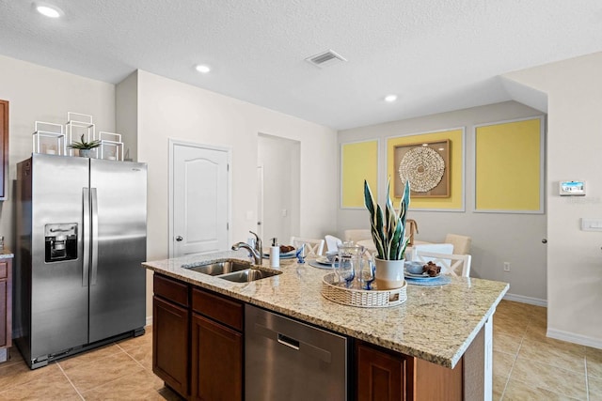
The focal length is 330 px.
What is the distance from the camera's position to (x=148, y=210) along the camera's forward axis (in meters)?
3.49

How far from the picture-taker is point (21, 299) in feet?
9.93

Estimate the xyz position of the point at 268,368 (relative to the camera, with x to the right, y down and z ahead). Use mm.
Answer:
(-153, 795, 1546)

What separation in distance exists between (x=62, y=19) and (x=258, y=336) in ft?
8.81

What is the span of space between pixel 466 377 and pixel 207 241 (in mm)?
3118

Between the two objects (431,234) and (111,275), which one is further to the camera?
(431,234)

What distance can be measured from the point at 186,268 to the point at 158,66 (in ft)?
7.07

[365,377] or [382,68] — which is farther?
[382,68]

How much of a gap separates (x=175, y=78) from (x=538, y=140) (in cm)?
442

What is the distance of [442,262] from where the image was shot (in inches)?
98.7

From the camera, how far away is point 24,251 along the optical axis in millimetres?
2805

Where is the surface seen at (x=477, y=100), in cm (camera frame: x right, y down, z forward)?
(230, -131, 426)

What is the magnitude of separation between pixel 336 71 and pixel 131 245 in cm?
267

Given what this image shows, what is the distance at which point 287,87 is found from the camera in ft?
12.8

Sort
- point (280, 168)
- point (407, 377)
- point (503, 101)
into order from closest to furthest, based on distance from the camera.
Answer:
point (407, 377), point (503, 101), point (280, 168)

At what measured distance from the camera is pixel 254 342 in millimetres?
1613

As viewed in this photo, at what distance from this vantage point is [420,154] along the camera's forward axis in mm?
5039

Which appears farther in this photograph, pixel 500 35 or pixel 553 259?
pixel 553 259

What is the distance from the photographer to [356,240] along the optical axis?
5277 millimetres

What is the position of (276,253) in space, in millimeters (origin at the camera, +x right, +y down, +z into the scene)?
(-173, 366, 2275)

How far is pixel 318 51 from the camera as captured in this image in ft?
9.59

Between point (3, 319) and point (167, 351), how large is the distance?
1574mm

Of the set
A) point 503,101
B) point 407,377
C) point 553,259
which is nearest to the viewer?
point 407,377
